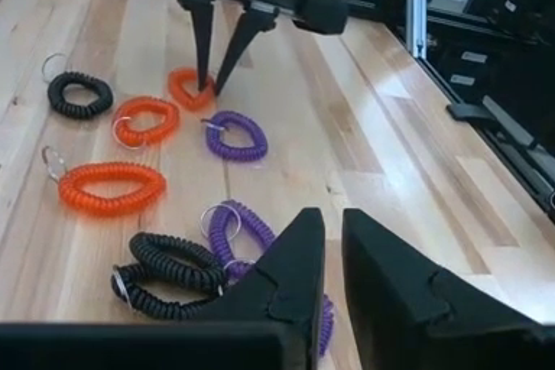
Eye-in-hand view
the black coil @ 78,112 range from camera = 330 millimeters.
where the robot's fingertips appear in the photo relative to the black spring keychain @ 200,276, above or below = Above.
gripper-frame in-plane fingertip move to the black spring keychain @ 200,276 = Left 56 millimeters; down 83 millimeters.
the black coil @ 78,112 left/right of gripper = Left.
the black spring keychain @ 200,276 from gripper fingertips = 143 millimeters.
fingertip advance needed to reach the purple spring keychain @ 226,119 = 259 millimeters.
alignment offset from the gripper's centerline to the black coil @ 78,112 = Left 162 millimeters; down 32 millimeters.
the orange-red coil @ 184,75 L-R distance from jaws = Left 108 millimeters.
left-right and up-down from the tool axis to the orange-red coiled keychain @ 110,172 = Left 124 millimeters; down 57 millimeters.
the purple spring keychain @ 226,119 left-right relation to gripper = Left.
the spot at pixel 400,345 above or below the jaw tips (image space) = Below.
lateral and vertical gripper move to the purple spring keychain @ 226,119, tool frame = Left 63 millimeters; down 47 millimeters.
